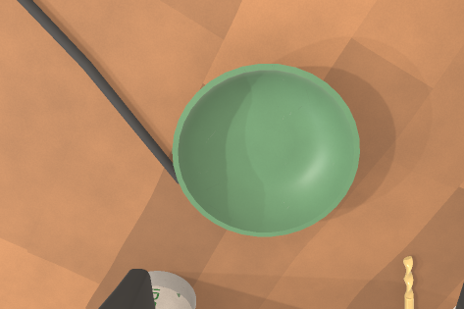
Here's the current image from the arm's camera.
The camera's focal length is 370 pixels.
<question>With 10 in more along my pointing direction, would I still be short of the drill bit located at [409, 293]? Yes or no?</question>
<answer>no</answer>
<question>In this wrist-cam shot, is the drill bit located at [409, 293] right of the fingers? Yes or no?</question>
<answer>yes</answer>
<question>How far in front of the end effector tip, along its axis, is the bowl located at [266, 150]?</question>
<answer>13.9 cm.</answer>
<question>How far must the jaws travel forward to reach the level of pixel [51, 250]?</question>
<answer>About 13.8 cm.</answer>
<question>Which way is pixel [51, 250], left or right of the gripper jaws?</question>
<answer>The answer is left.</answer>
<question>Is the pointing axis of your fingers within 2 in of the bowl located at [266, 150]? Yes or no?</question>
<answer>yes</answer>
